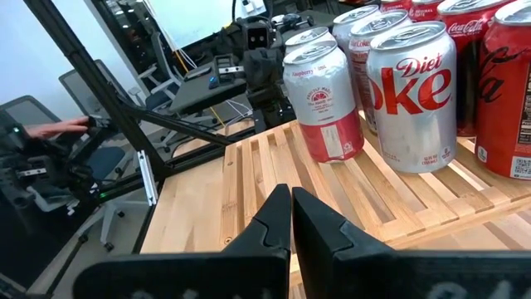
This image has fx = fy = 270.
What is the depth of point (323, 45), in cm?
26.9
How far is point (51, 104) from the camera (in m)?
2.884
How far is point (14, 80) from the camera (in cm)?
265.3
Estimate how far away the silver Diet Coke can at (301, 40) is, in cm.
30.5
